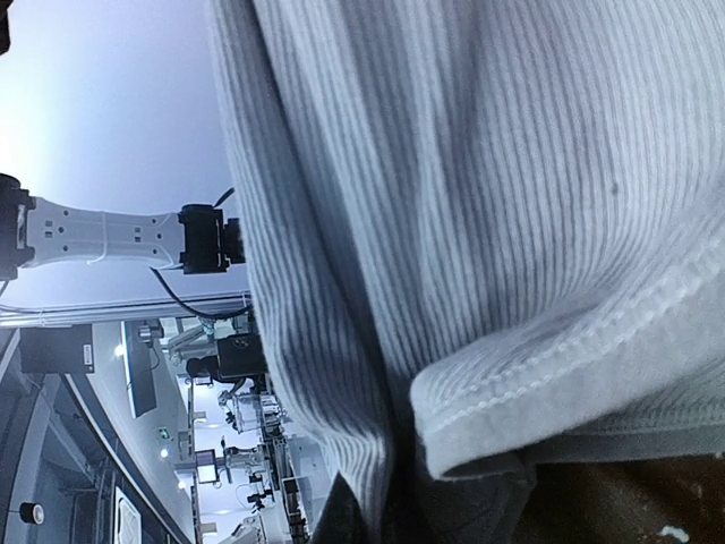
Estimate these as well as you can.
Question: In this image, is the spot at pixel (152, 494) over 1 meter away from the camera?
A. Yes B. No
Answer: A

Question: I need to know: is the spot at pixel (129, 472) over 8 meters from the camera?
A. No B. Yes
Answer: A

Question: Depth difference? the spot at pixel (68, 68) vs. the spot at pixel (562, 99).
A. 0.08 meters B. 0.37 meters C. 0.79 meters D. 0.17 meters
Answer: B

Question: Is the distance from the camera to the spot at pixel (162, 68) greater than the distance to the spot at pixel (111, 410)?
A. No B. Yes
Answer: A

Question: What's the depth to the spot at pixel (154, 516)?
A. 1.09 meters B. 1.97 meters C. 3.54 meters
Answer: C

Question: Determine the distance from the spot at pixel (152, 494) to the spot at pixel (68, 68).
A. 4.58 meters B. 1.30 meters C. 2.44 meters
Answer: A

